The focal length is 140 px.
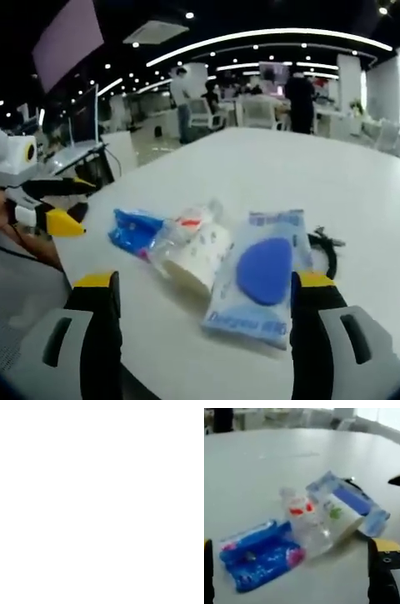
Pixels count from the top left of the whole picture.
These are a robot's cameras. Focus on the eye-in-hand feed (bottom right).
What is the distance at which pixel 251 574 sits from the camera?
19.0 cm

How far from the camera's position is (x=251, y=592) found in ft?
0.583

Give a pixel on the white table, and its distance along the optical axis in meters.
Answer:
(237, 484), 0.376 meters

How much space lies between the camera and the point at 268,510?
320mm

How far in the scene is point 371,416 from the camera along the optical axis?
6.891 feet

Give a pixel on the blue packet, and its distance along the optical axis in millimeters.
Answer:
(261, 554), 216 millimeters

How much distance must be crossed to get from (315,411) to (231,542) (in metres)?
2.666

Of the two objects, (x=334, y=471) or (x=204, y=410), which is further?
(x=204, y=410)

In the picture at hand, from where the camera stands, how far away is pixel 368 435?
1.462 metres

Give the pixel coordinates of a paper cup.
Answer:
(314,521)

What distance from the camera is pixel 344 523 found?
0.234 meters

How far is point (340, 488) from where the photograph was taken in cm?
38.7

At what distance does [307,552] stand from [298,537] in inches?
1.22

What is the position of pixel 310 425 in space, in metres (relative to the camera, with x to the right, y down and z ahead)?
(0.173, -1.463, 2.318)

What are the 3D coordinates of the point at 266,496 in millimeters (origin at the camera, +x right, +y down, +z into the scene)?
(-91, -23, 357)

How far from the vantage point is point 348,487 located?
1.281 ft

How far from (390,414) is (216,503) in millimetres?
2768

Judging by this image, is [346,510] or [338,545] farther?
[338,545]

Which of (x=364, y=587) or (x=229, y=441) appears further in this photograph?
(x=229, y=441)

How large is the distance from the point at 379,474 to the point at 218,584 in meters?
0.669
